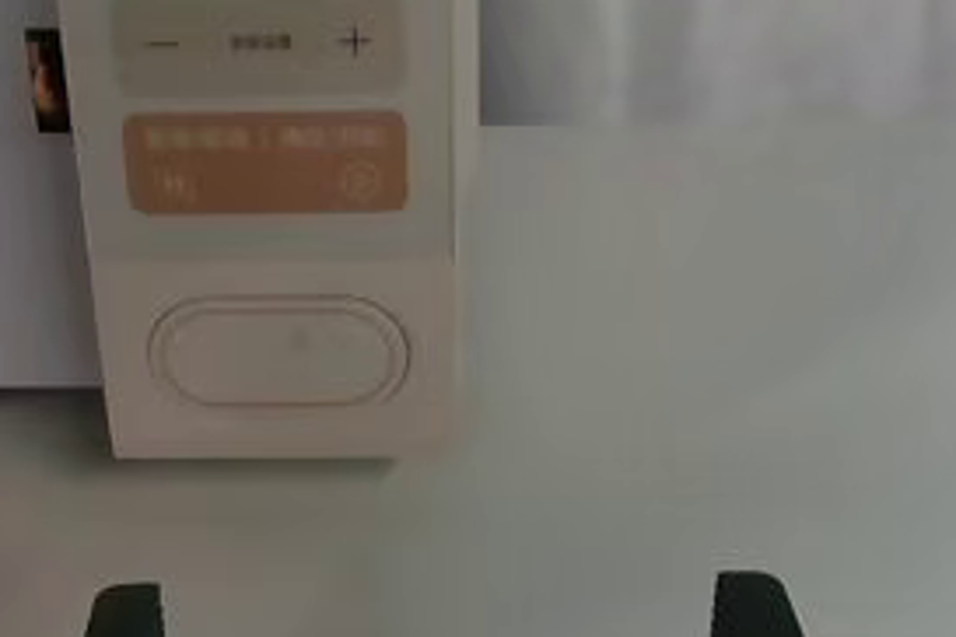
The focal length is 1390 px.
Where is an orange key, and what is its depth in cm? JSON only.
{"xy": [271, 166], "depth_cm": 28.6}
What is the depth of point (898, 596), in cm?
29.2
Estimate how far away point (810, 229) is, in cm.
44.8
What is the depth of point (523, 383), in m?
0.369
